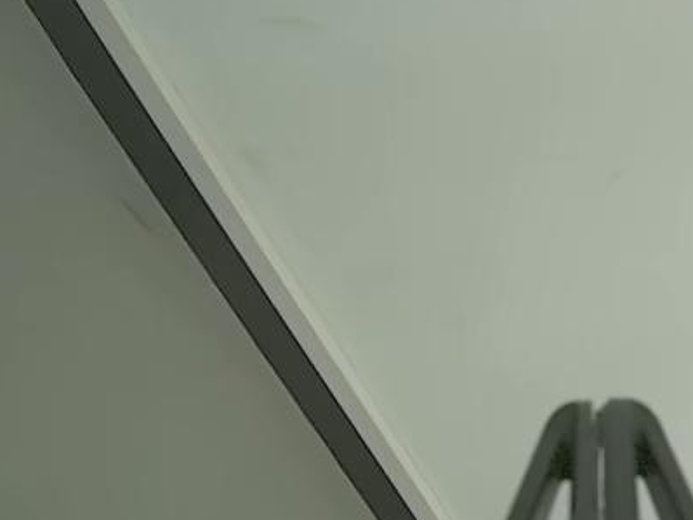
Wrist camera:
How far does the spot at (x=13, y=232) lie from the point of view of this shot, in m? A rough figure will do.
0.68 metres, roughly.
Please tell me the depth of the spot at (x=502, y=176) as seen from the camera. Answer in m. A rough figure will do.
0.69 metres, roughly.
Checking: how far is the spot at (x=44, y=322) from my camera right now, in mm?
I'd say 673 millimetres.
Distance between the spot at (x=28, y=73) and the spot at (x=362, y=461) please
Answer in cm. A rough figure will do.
Close to 43 centimetres.
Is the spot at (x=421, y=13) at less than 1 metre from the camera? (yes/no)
yes
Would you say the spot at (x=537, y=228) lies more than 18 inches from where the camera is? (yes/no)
yes
